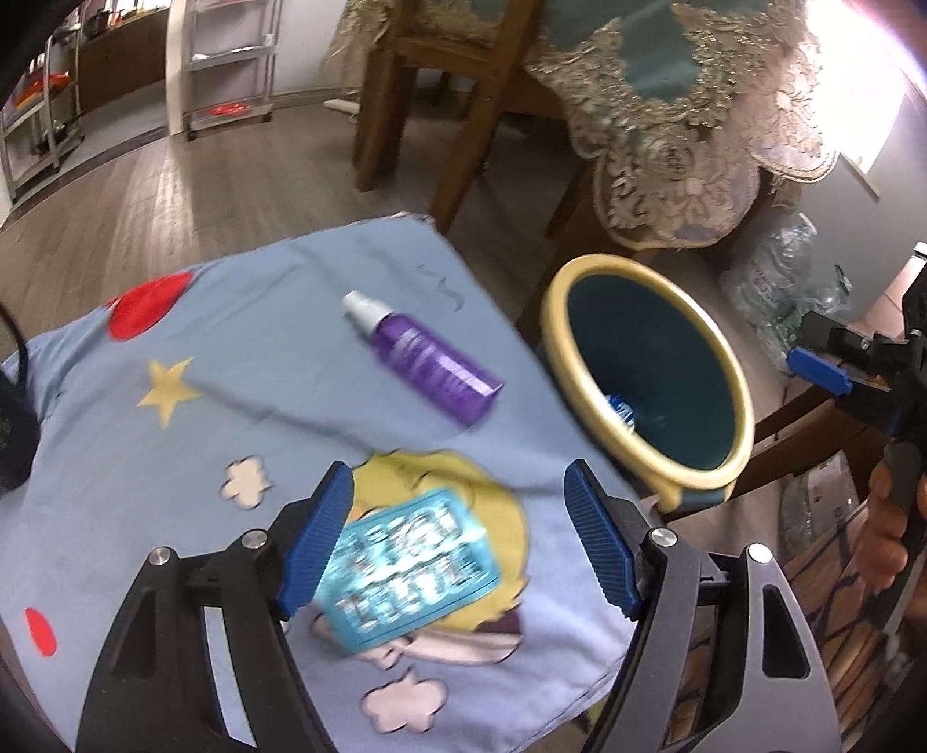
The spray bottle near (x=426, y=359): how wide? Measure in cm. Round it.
Around 4 centimeters, I'd say.
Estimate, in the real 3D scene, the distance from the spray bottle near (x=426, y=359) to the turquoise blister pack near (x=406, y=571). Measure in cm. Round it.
Roughly 12 centimeters in a straight line.
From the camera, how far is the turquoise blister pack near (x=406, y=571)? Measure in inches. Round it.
Maybe 6 inches.
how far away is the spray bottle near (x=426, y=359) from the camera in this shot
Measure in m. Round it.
It's about 0.22 meters away.
